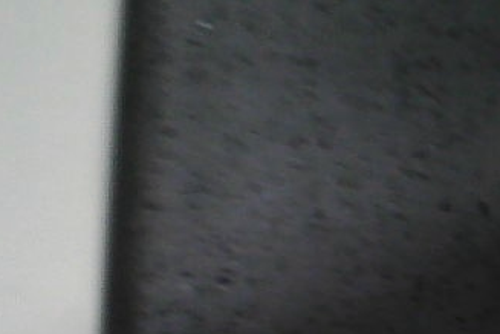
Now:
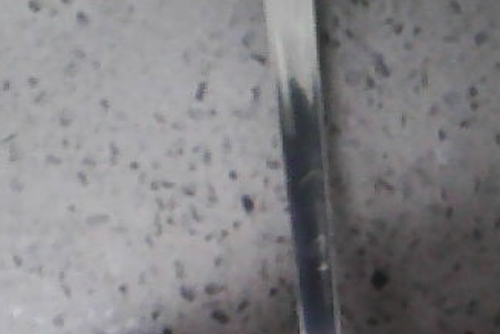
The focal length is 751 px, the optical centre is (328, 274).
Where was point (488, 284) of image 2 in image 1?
out of view
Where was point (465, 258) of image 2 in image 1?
out of view
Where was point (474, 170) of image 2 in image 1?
out of view
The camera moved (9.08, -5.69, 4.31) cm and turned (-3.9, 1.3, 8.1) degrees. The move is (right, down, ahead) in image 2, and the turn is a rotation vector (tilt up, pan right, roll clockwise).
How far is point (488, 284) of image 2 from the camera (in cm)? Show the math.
In image 1: out of view, so can't triangulate
Estimated depth ≈ 13.7 cm
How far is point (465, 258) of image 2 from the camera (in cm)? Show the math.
In image 1: out of view, so can't triangulate
Estimated depth ≈ 13.7 cm
